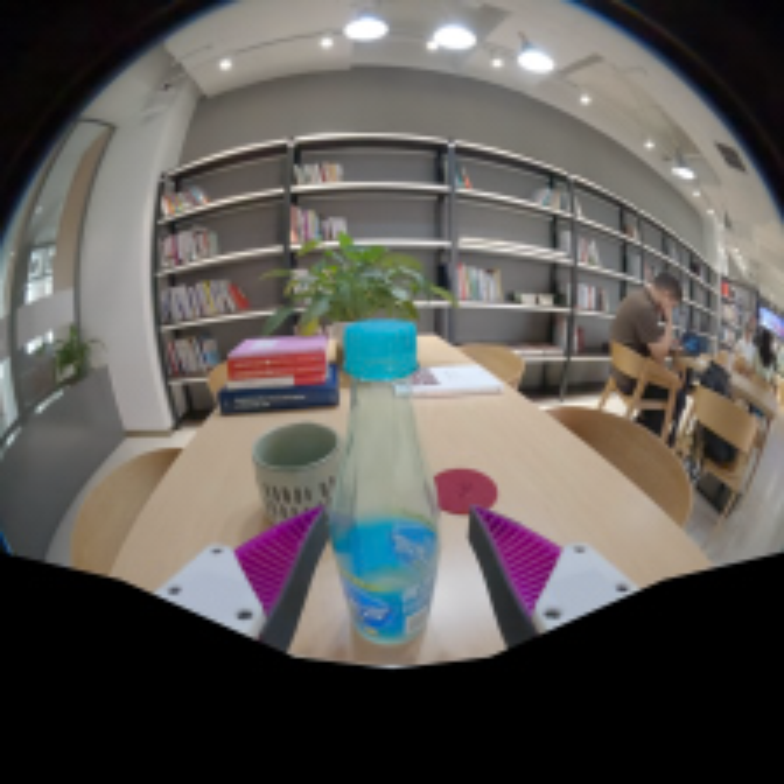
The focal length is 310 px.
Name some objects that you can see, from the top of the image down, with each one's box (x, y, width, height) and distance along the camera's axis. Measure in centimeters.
- metal bookshelf: [150, 133, 571, 280]; 213.0 cm
- plastic bottle: [329, 318, 112, 326]; 13.2 cm
- wooden chair: [598, 343, 84, 98]; 130.7 cm
- wooden chair: [458, 343, 67, 49]; 111.6 cm
- book: [217, 364, 123, 52]; 58.8 cm
- book: [396, 364, 108, 32]; 71.1 cm
- wooden chair: [206, 364, 22, 38]; 89.7 cm
- green cup: [252, 424, 88, 101]; 35.8 cm
- red round coaster: [434, 469, 63, 45]; 36.9 cm

